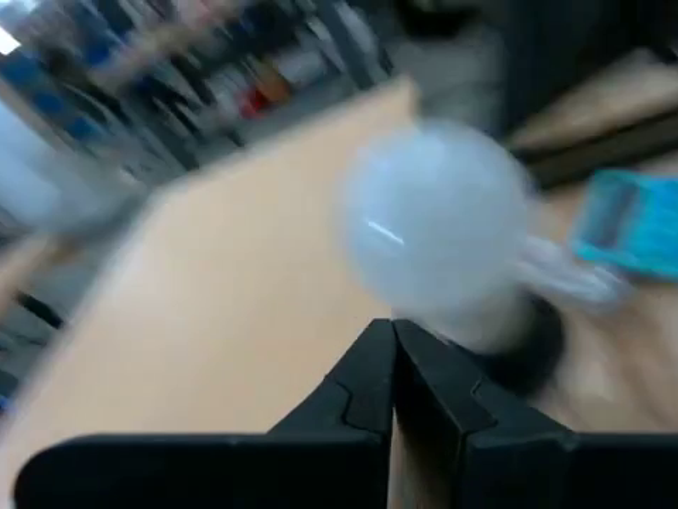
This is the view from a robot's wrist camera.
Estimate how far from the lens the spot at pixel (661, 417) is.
About 29.9 cm
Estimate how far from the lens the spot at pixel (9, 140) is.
About 409.3 cm
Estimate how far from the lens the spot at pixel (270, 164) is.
About 95.5 cm
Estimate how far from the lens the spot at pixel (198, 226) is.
About 91.7 cm
